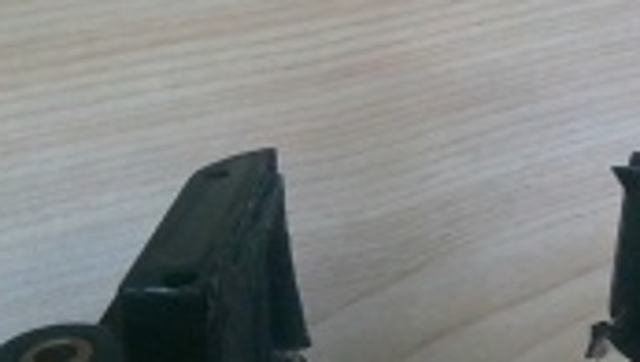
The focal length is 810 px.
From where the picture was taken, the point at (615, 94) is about 17.2 cm away.
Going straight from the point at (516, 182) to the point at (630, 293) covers 6.2 cm.
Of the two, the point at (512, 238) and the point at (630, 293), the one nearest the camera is the point at (630, 293).
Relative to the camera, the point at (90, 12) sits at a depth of 17.7 cm.
